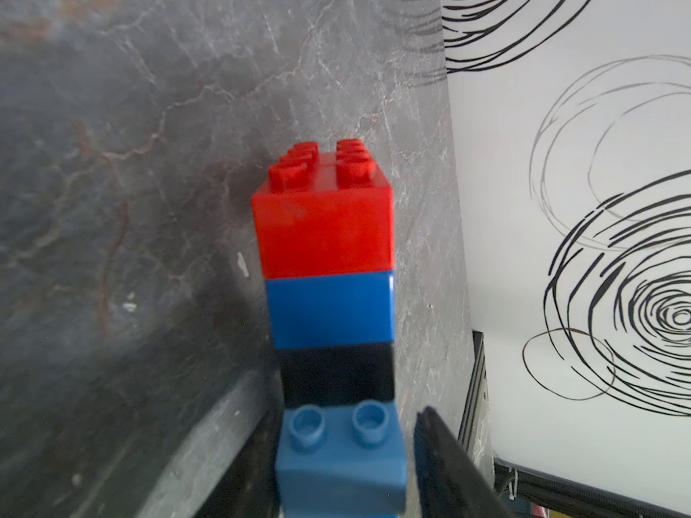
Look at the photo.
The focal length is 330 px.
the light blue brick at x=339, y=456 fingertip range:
17 millimeters
